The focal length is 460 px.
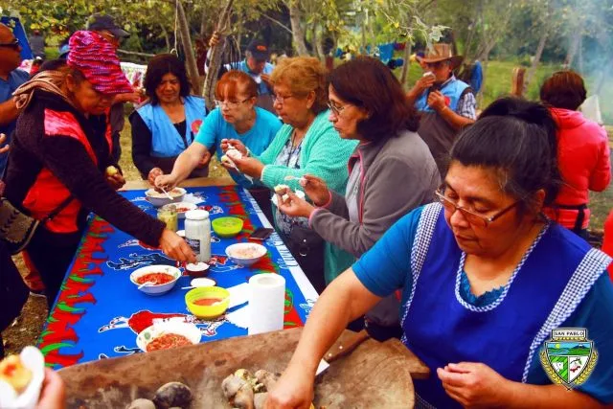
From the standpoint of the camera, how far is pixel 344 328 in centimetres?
158

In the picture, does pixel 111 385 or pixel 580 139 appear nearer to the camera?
pixel 111 385

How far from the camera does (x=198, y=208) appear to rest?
330 cm

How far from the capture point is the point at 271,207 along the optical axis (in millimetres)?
3791

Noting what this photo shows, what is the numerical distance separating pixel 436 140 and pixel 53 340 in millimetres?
3596

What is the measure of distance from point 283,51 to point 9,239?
558 inches

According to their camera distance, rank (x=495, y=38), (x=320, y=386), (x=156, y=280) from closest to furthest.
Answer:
(x=320, y=386) → (x=156, y=280) → (x=495, y=38)

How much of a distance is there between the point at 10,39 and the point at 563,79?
14.7 feet

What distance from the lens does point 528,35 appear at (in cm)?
1517

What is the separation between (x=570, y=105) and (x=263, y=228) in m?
2.76

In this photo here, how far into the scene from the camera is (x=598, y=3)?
1147 centimetres

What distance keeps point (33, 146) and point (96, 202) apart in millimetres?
410

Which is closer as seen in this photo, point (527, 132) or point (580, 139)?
point (527, 132)

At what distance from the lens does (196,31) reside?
1339 cm

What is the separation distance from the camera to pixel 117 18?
8398 millimetres

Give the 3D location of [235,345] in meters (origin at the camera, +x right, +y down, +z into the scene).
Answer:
(-0.23, 0.46, 1.49)

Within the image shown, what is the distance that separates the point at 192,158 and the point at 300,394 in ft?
8.29

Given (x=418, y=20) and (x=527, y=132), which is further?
(x=418, y=20)

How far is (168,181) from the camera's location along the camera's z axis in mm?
3342

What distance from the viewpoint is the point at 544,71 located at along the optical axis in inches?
768

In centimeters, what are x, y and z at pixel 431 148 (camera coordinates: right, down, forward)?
(120, -53, 441)

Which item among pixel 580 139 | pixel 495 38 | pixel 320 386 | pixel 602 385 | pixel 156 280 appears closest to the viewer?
pixel 602 385

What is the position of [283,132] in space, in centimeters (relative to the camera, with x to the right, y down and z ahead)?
(-16, -51, 325)
